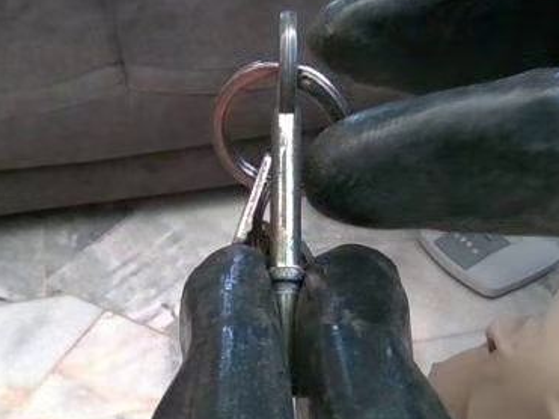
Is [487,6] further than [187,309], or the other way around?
[487,6]

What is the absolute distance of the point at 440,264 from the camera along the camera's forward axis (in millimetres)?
1301

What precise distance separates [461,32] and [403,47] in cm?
1.4

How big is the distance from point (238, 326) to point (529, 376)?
421 mm

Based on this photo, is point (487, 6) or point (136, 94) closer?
point (487, 6)

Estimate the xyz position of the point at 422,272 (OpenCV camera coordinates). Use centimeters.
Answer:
(29.6, 13.2, 129.4)

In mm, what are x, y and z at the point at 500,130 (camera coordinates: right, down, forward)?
(32, -11, 93)

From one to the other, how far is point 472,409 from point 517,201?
440 millimetres

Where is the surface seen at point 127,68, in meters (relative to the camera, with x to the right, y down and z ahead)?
(-0.282, -0.259, 1.143)

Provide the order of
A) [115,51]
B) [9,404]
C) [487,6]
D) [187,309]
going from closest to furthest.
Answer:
1. [187,309]
2. [487,6]
3. [9,404]
4. [115,51]

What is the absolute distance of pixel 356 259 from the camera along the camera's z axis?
9.9 centimetres

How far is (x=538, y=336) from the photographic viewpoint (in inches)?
17.58

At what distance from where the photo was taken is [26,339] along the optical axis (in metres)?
1.099

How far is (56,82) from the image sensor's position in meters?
1.109

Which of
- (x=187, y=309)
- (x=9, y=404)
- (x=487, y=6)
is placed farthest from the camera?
(x=9, y=404)

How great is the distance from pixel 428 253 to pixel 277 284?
4.177 feet

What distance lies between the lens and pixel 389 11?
14.9 cm

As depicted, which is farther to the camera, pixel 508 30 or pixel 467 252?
pixel 467 252

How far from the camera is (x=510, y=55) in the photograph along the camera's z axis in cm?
15.4

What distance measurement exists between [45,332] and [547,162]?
45.38 inches

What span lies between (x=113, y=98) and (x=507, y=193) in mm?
1110

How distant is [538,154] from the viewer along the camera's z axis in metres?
0.093

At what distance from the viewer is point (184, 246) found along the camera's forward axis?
1.307 metres
